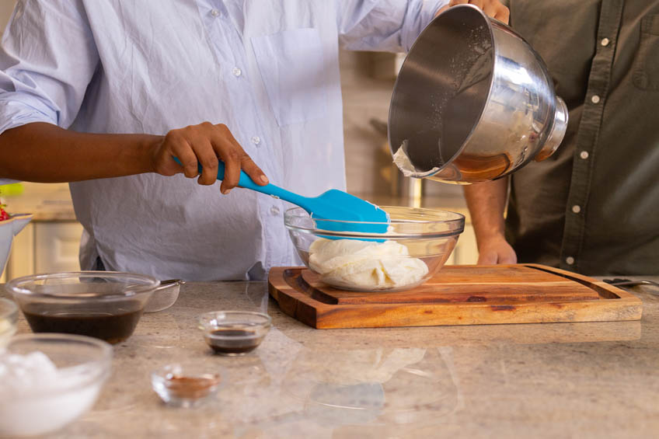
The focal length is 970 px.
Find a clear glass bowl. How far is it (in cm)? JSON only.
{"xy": [377, 251], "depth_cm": 114.7}
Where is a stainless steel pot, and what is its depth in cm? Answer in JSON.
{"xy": [472, 102], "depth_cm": 118.4}
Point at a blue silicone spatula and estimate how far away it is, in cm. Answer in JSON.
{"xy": [323, 207], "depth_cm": 120.0}
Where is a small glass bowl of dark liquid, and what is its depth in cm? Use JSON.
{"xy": [234, 331], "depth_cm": 100.5}
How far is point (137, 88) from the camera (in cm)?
131.9
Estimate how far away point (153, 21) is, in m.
1.310
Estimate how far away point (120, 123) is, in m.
1.334
